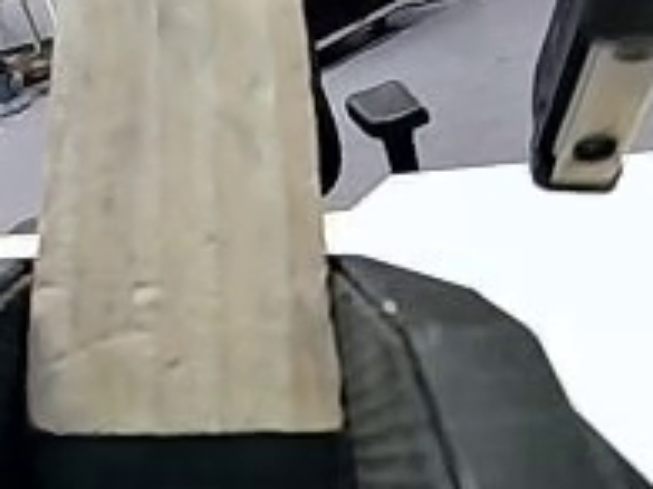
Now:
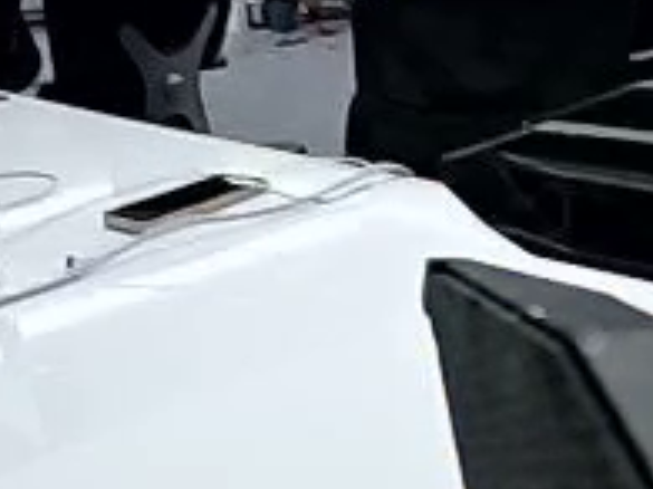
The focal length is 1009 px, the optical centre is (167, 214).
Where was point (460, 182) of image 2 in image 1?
moved
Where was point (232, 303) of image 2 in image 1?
hidden
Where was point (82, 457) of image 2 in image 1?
out of view
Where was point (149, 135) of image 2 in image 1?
out of view
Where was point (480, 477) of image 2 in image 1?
on the gripper
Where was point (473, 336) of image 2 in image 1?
on the gripper
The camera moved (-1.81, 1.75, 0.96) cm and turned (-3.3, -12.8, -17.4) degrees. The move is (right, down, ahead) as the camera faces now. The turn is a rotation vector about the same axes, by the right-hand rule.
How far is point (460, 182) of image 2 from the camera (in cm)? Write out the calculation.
Match in image 1: it moved, so can't triangulate
Depth by eye ≈ 23.4 cm
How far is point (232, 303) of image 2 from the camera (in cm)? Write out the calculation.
Match in image 1: hidden, so can't triangulate
Depth by eye ≈ 64.3 cm
